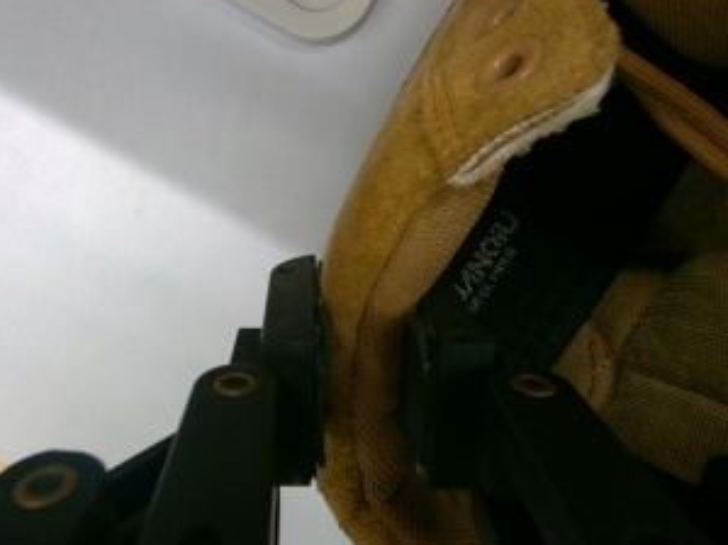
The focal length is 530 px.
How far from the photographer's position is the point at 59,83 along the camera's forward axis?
0.20 m

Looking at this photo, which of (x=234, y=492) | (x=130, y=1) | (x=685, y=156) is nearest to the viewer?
(x=234, y=492)

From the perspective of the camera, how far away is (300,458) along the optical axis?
8.0cm

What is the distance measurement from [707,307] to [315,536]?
19.8 centimetres

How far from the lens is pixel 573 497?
0.06 metres

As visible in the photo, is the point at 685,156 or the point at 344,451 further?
the point at 685,156

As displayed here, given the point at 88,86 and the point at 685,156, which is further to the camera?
the point at 88,86

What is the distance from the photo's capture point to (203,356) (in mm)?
230

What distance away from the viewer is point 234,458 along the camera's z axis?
58 mm

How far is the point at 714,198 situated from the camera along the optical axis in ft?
0.53

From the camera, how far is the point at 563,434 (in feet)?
0.21

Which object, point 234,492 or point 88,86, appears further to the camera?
point 88,86

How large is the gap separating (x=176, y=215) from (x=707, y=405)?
18.8cm

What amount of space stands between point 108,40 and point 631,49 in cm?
18.6

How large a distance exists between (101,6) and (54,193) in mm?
79

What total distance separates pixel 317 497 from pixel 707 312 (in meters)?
0.18

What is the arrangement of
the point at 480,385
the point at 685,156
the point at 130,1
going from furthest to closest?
1. the point at 130,1
2. the point at 685,156
3. the point at 480,385

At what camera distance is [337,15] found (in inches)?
7.59

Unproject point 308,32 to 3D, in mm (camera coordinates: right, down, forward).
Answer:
(-21, -89, 194)

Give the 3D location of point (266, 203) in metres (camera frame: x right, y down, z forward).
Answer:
(-0.041, -0.029, 0.217)

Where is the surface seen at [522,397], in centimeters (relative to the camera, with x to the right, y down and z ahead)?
(2.1, 1.7, 7.2)

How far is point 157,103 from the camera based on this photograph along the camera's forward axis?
8.15 inches

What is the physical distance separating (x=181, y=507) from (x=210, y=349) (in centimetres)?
18.6
